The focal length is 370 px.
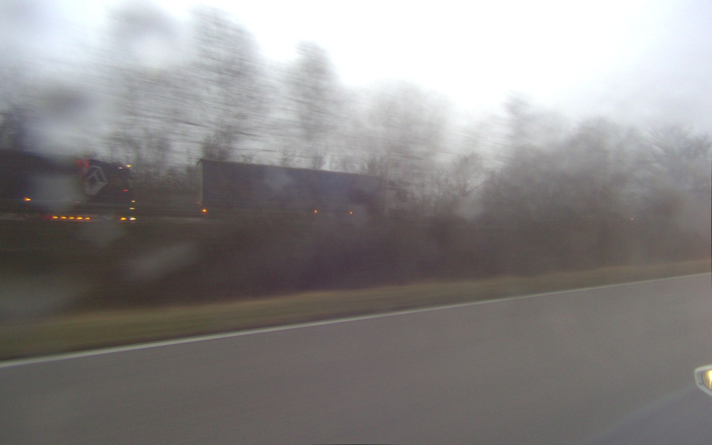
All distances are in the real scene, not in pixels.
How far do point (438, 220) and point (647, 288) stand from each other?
5764 millimetres

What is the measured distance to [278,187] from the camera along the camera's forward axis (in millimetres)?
9987

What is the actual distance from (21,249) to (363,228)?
8.01 meters

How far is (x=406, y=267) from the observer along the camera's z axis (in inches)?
458

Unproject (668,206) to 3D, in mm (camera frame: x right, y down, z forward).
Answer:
(19794, -1155, 23372)

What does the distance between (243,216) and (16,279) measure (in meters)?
4.49

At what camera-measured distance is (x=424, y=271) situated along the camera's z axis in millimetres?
11935

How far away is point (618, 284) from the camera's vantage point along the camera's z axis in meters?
10.00

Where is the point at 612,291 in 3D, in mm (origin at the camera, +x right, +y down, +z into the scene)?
(5961, 1496, 8560)

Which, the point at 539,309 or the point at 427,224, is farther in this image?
the point at 427,224

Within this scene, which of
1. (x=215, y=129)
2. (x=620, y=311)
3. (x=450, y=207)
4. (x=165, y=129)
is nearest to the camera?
(x=620, y=311)

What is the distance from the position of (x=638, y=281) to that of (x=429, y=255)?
6.00 meters

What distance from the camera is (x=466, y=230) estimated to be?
13202 mm

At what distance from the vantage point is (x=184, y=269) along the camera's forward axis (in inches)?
335

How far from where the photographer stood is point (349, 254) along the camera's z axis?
411 inches

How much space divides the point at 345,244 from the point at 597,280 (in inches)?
283

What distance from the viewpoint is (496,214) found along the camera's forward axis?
53.4ft

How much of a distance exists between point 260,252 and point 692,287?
1099cm

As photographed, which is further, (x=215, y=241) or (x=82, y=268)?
(x=215, y=241)

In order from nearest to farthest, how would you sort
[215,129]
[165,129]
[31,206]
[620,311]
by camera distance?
[620,311], [31,206], [165,129], [215,129]

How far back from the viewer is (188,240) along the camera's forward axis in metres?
8.64

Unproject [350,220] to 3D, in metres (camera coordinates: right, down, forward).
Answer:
(-0.26, -0.13, 11.37)
